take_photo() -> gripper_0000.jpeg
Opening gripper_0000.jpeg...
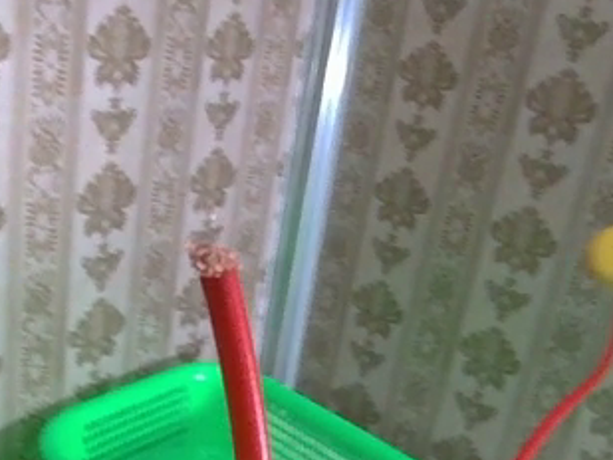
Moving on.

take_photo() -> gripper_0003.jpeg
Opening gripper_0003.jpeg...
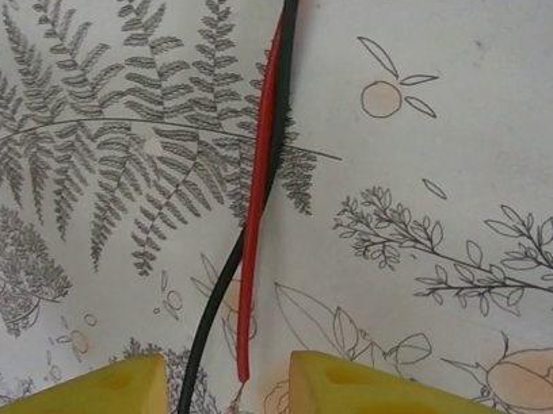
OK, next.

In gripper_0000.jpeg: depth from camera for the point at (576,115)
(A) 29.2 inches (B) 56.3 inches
A
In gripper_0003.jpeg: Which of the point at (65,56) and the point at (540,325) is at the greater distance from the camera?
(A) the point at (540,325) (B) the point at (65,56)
B
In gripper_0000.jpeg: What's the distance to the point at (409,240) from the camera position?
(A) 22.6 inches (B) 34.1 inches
B
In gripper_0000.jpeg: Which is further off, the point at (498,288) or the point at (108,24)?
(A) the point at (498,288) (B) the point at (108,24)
A
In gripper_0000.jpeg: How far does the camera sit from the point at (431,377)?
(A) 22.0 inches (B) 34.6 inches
B
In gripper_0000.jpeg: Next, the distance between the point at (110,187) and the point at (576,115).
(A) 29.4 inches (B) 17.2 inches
B
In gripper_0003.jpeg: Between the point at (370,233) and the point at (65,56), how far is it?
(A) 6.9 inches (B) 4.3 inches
B
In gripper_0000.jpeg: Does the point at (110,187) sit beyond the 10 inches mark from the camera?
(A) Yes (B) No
A
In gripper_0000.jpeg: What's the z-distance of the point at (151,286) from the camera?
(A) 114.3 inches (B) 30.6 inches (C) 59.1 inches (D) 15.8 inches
B
